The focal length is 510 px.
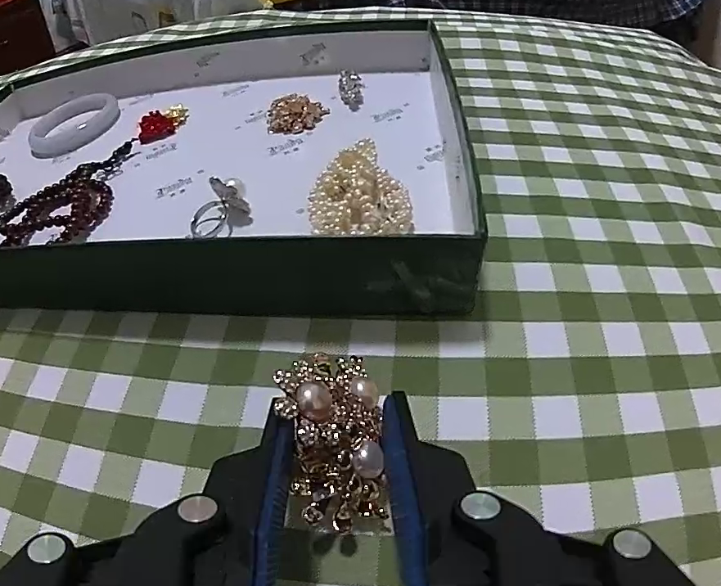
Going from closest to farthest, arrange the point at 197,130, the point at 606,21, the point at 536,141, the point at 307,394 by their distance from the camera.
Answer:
the point at 307,394 < the point at 536,141 < the point at 197,130 < the point at 606,21

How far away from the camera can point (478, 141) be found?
23.9 cm

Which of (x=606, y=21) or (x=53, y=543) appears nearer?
(x=53, y=543)

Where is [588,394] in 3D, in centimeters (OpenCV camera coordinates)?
(7.0, 3.1, 14.1)

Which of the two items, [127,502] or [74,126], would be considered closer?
[127,502]

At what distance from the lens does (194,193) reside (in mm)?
221

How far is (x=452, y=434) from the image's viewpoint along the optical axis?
136 mm

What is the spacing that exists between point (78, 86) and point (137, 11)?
576mm

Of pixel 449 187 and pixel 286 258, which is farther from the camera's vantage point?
pixel 449 187

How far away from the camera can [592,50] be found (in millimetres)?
323

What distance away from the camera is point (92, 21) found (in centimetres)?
115.7

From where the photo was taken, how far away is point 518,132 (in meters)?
0.246

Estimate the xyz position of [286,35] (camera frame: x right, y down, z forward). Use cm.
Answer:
(-4.5, -16.4, 28.7)

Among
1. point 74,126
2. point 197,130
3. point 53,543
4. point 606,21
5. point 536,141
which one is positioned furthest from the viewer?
point 606,21

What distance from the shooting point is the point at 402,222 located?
0.607 feet

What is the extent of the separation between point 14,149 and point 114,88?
0.087 m

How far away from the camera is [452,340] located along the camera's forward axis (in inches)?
6.23

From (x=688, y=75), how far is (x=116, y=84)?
0.438m

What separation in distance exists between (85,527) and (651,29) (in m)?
1.409

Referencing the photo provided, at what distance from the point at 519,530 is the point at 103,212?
0.220 m

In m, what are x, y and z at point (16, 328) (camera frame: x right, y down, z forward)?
(-0.141, 0.015, 0.171)

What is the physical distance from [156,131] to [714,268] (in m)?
0.291

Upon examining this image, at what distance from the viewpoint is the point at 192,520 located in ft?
0.228
